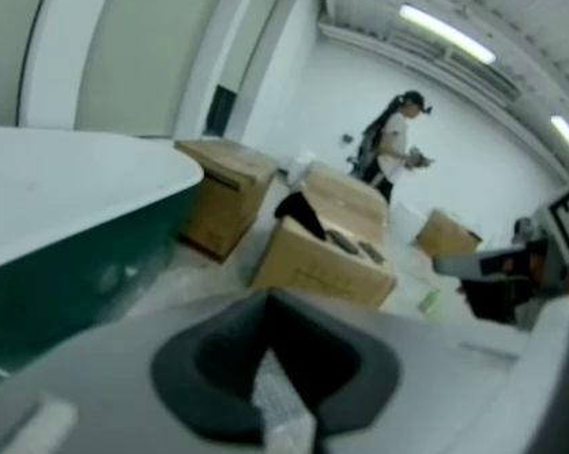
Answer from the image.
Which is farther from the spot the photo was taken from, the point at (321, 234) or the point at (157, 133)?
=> The point at (157, 133) sits farther back.
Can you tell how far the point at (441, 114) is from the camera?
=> The depth is 2.44 metres.
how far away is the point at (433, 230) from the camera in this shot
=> Maybe 2.81 metres.
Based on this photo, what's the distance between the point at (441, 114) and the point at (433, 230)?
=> Around 1.77 metres, point to point.
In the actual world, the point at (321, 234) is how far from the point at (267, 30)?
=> roughly 2.11 metres
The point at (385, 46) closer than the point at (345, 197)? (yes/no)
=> no
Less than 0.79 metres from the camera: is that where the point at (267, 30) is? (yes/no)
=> no
